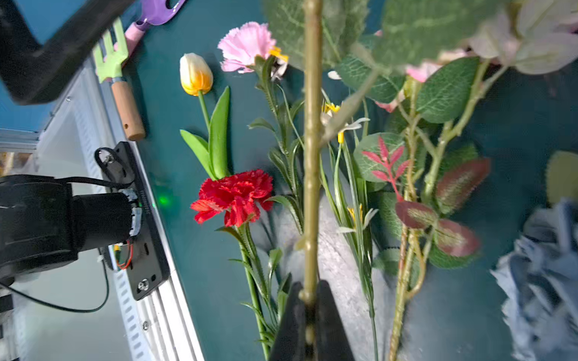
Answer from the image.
distance from camera to the spot at (405, 276)?
a: 15 inches b: 10 inches c: 7 inches
Answer: c
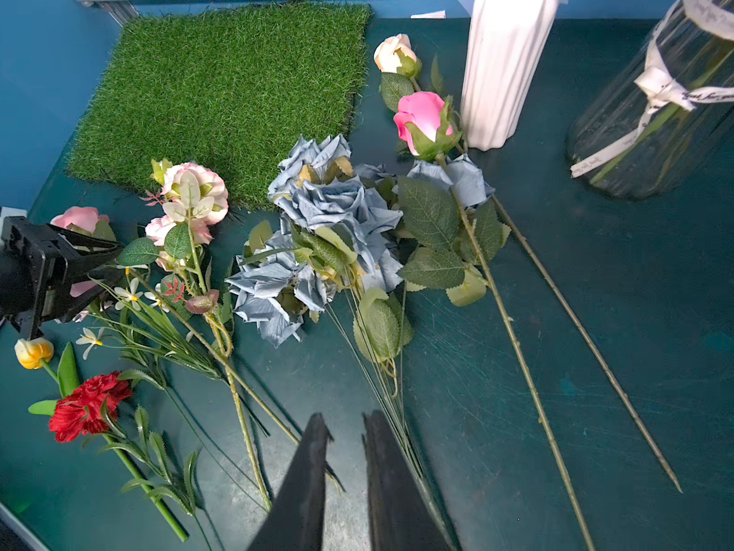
distance from camera to the spot at (405, 325)?
a: 5 inches b: 12 inches
Answer: b
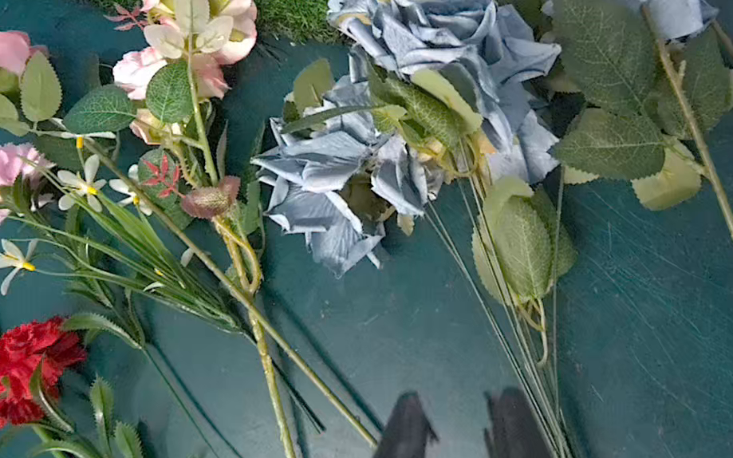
distance from camera to the spot at (360, 2)?
a: 8 inches b: 11 inches c: 6 inches
Answer: b
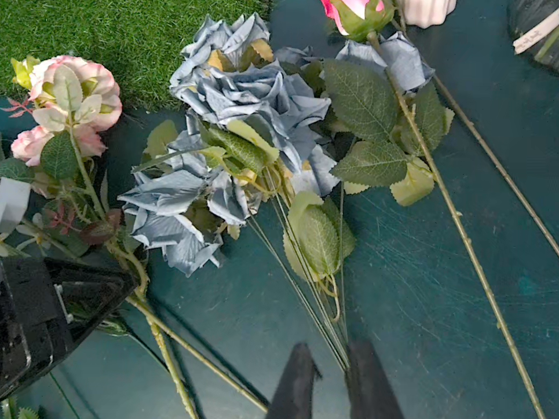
distance from camera to the spot at (129, 92)?
a: 7 inches b: 16 inches c: 25 inches d: 11 inches
Answer: b
